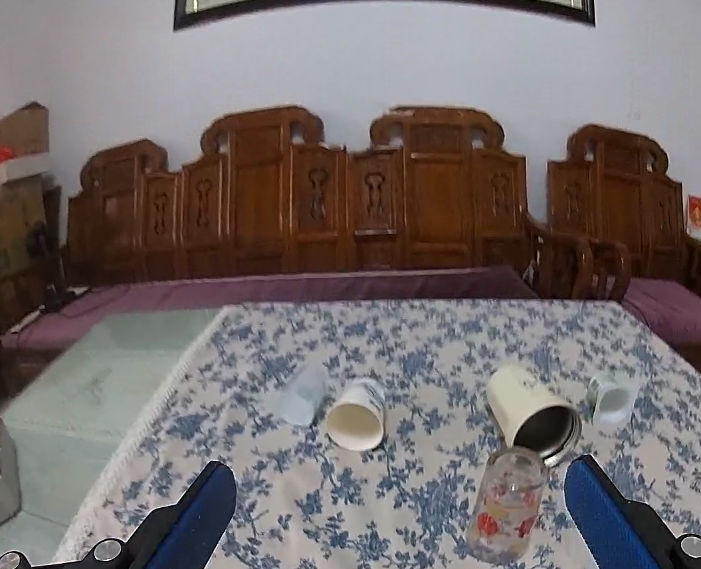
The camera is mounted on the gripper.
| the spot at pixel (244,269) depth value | 1.63 m |
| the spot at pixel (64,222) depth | 1.76 m |
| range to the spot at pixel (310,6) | 1.44 m |
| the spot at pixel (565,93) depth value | 1.43 m |
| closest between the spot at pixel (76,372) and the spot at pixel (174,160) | The spot at pixel (76,372) |
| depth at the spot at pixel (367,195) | 1.57 m |
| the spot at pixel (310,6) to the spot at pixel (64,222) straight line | 1.57 m |
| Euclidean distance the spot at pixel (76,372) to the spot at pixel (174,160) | 1.23 m |
